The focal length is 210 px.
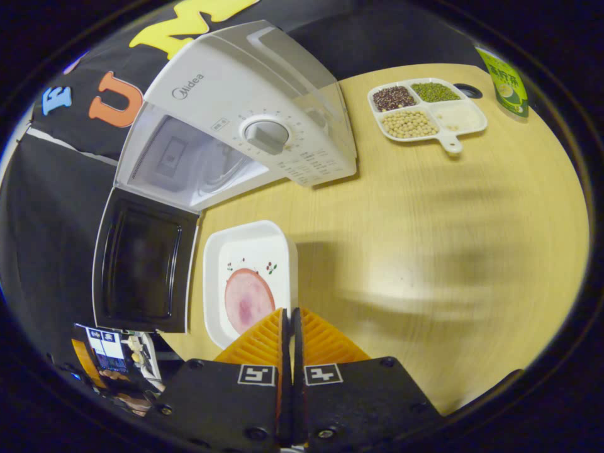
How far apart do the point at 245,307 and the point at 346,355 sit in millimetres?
145

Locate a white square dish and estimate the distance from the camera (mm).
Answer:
(249, 243), 220 mm

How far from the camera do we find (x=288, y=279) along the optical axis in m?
0.14

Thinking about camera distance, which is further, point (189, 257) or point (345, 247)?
point (189, 257)

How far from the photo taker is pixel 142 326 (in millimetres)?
273

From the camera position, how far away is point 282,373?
0.214 ft

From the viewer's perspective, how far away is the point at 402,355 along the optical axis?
14.6cm

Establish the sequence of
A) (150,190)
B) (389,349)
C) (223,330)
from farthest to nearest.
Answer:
(150,190)
(223,330)
(389,349)

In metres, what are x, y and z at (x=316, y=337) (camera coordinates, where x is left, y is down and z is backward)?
(-0.010, 0.072, -0.100)

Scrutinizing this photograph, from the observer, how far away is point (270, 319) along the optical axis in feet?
0.40

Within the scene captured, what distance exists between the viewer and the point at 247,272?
205 millimetres

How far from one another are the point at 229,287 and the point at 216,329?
68 mm

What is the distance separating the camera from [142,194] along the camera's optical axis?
0.31m

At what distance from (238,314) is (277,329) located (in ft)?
0.37

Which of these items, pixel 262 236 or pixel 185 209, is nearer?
pixel 262 236

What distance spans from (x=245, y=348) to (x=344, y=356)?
5.1cm

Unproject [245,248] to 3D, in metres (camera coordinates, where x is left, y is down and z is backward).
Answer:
(0.065, 0.028, -0.222)

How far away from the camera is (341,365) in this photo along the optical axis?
62 millimetres
